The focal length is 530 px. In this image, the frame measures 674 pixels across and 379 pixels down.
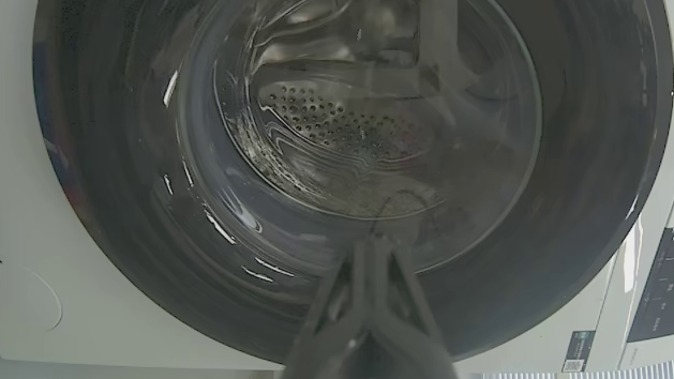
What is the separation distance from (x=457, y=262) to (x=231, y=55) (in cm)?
27.9

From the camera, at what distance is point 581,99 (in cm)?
40.1

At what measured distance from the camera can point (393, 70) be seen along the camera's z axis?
1.506 ft

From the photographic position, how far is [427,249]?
51.0 centimetres

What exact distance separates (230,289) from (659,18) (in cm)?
43.2

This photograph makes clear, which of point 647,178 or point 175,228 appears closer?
point 647,178

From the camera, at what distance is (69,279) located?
1.908 ft

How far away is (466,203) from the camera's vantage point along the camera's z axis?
0.49m

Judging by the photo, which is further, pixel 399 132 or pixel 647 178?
pixel 399 132

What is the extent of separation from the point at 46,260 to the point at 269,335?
247 mm

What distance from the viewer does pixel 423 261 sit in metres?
0.51

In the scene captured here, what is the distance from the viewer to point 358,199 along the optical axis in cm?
53.3

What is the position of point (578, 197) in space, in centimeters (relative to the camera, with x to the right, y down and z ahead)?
(20.6, 0.7, 43.1)

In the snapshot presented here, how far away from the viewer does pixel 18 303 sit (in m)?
0.61

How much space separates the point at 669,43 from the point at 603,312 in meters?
0.29

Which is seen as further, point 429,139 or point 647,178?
point 429,139

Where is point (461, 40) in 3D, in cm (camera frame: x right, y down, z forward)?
(10.3, -12.3, 43.2)

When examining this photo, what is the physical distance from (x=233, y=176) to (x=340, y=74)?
0.15 meters

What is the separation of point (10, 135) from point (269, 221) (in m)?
0.24

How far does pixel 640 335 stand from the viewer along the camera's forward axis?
55.4 cm

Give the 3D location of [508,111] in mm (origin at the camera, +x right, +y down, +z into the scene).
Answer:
(148, -67, 446)
